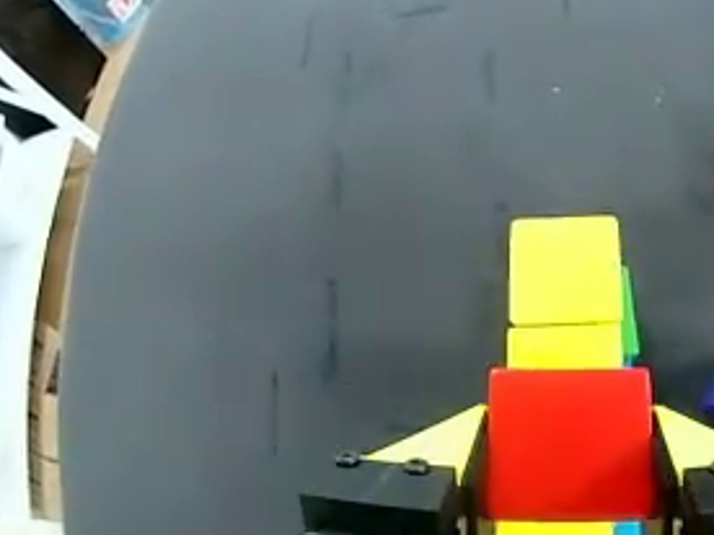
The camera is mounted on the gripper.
pixel (606, 14) distance to camera (cm): 25.7
depth of pixel (598, 301) (cm): 13.4
farther from viewpoint pixel (547, 138) vs the red cube near (565, 445): pixel (547, 138)
range to pixel (128, 399) (cm): 30.6
straight-line distance the red cube near (565, 445) to pixel (172, 345) (cm): 25.3
depth reading for pixel (547, 63) (cm): 26.1
